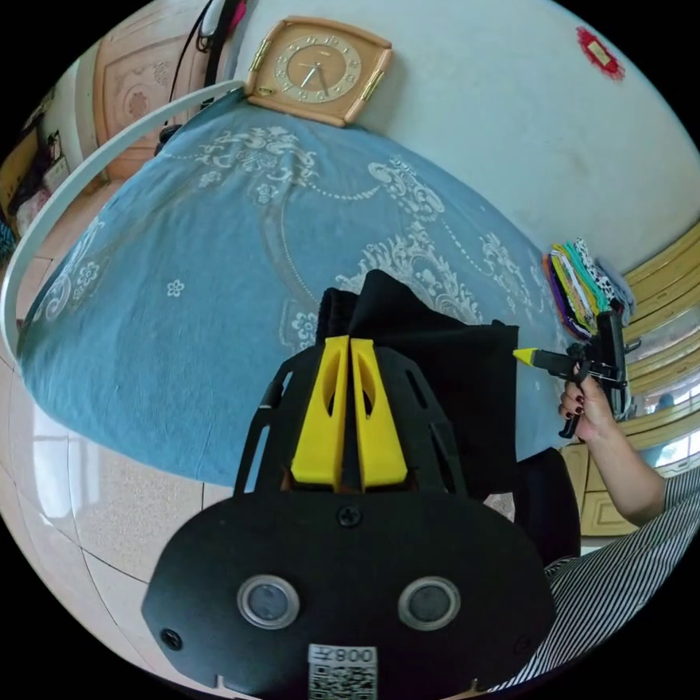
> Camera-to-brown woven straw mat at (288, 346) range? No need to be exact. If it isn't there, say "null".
null
> Give the pixel coordinates of a blue bedspread. If it isn't there, say "null".
(203, 293)
> What is the distance between the camera and the point at (543, 427)? No need to be exact.
Approximately 60 cm
